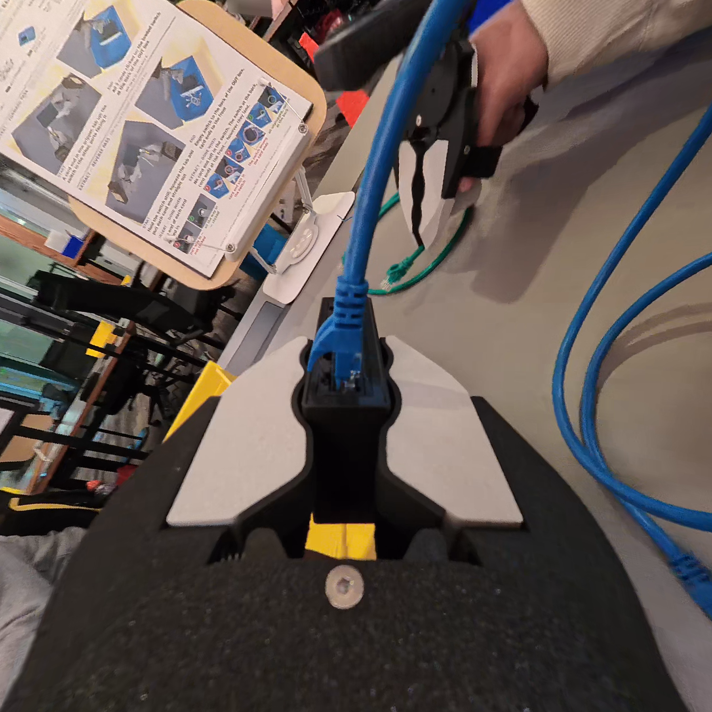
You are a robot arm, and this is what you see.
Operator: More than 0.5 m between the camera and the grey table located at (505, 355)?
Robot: no
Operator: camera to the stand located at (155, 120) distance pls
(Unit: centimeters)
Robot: Its depth is about 42.9 cm.
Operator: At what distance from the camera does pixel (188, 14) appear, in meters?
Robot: The camera is 0.430 m from pixel (188, 14).
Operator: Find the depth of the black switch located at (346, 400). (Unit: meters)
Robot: It's 0.086 m away.
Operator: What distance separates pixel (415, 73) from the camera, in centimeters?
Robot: About 6.2 cm.
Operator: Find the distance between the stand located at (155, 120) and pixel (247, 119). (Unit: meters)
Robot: I'd say 0.120 m.
